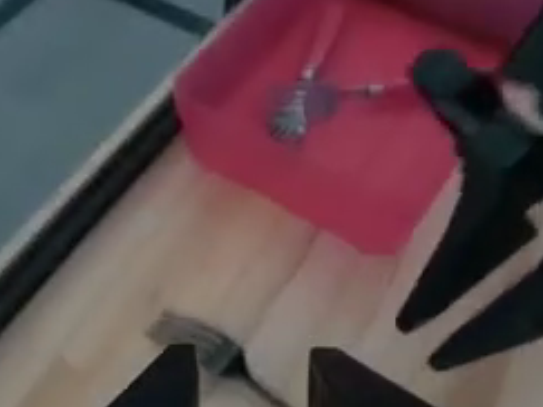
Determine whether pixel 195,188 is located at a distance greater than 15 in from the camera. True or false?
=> True.
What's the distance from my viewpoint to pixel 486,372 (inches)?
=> 18 in.
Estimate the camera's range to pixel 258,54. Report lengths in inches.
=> 23 in.
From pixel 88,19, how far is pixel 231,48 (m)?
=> 1.46 m.
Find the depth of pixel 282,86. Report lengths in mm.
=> 573 mm.
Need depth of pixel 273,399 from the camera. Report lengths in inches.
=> 17 in.
